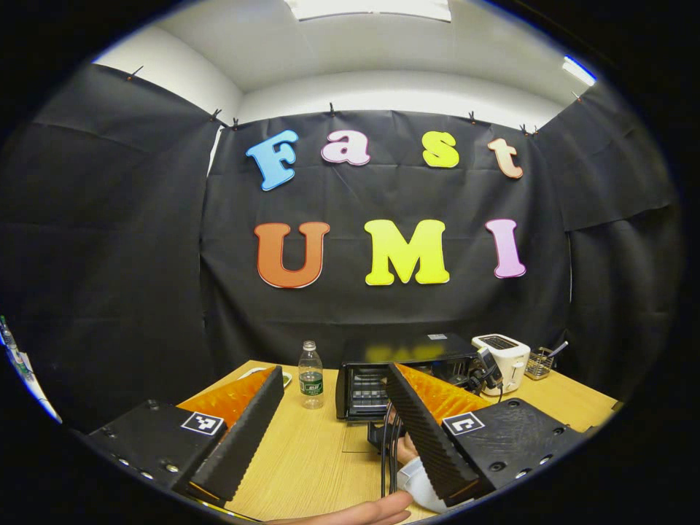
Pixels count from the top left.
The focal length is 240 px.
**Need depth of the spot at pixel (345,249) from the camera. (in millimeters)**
The camera is 926 mm from the spot at pixel (345,249).

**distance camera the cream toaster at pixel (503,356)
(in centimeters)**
I'd estimate 46 cm.

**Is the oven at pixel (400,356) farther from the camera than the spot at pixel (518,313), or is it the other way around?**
That would be the spot at pixel (518,313).

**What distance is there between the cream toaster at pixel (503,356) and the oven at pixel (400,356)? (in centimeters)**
~29 cm

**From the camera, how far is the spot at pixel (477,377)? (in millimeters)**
Close to 358 mm.

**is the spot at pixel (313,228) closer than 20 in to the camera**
no

